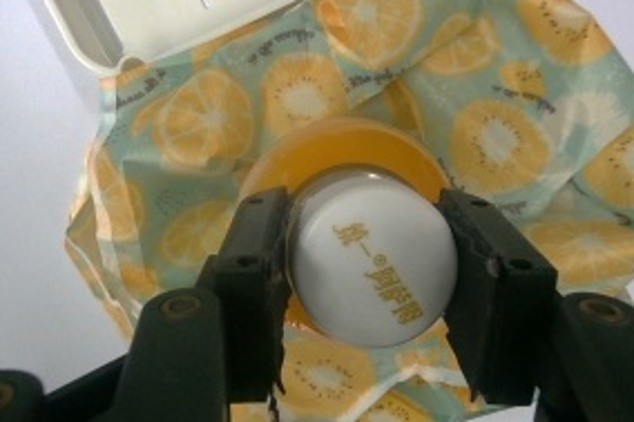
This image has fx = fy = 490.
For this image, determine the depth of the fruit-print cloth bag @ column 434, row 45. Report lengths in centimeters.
about 23 cm

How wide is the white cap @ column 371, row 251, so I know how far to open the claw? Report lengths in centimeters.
about 3 cm

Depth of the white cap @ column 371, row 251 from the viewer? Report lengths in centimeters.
about 9 cm

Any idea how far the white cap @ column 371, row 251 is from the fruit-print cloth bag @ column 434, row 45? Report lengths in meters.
about 0.17 m

